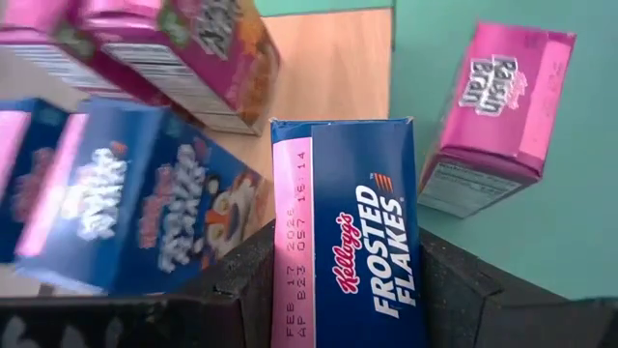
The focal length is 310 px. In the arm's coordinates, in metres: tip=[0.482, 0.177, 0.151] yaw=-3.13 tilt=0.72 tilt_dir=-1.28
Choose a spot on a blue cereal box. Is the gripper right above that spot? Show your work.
Blue cereal box: at (349, 301)
Going straight down, the gripper lands at: (340, 231)
Offset right in the image ≈ 0.006 m
Offset up in the image ≈ -0.021 m
Image right, in the arm's axes = (cos(yaw), sin(yaw)) = (cos(-3.13), sin(-3.13)) = (-1.000, -0.012)
Image up, in the arm's axes = (-sin(yaw), cos(yaw)) = (0.012, -1.000)
Move = offset right × image right + offset up × image up = 0.006 × (-1.000, -0.012) + (-0.021) × (0.012, -1.000) = (-0.006, 0.021) m
Target = tip + move = (0.482, 0.177) + (-0.006, 0.021) = (0.476, 0.198) m
Length of the move = √((-0.006)² + 0.021²) = 0.022 m
Lined up (within 0.02 m)? 0.022 ≥ 0.02, so no
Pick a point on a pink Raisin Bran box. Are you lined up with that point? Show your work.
Pink Raisin Bran box: at (486, 160)
Going straight down, the gripper lands at: (340, 231)
Offset right in the image ≈ 0.057 m
Offset up in the image ≈ 0.031 m
Image right, in the arm's axes = (cos(yaw), sin(yaw)) = (cos(-3.13), sin(-3.13)) = (-1.000, -0.012)
Image up, in the arm's axes = (-sin(yaw), cos(yaw)) = (0.012, -1.000)
Move = offset right × image right + offset up × image up = 0.057 × (-1.000, -0.012) + 0.031 × (0.012, -1.000) = (-0.057, -0.032) m
Target = tip + move = (0.482, 0.177) + (-0.057, -0.032) = (0.425, 0.145) m
Length of the move = √((-0.057)² + (-0.032)²) = 0.065 m
Lined up (within 0.02 m)? 0.065 ≥ 0.02, so no
